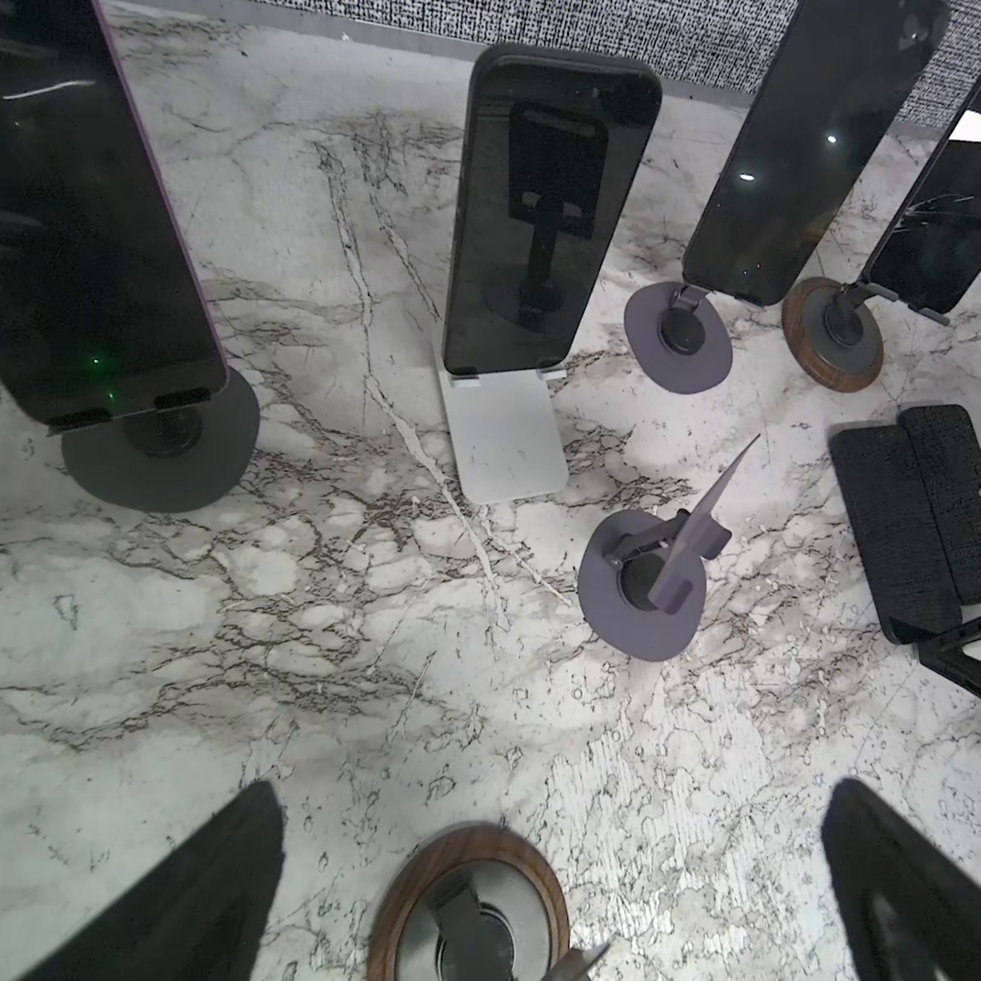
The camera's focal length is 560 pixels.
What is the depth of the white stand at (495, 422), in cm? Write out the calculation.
Real size ≈ 6.5 cm
Endpoints: (449, 424), (555, 421)
Size in the image = √((555 − 449)² + (424 − 421)²) = 106 px
Depth = focal length × real size / size in the image = 560 × 6.5 / 106 = 34.3 cm
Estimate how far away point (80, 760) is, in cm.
23.8
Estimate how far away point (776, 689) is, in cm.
34.8
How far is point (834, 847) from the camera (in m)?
0.09
